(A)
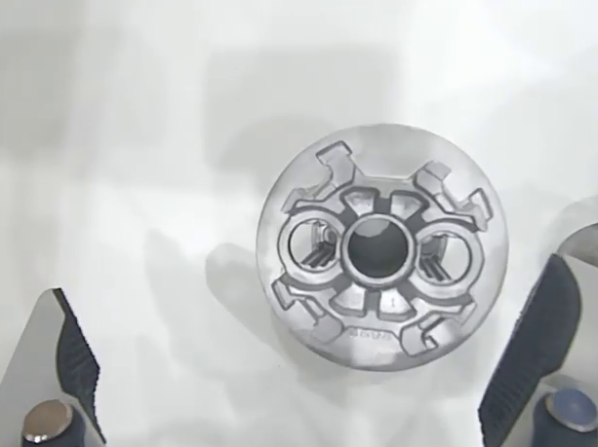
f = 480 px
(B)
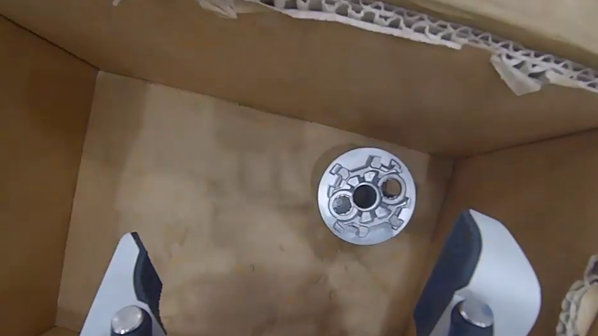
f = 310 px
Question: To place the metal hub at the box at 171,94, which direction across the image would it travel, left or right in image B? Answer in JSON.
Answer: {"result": "left"}

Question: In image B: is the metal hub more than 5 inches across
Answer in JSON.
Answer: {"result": false}

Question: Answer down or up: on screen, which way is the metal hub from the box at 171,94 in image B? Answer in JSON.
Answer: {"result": "down"}

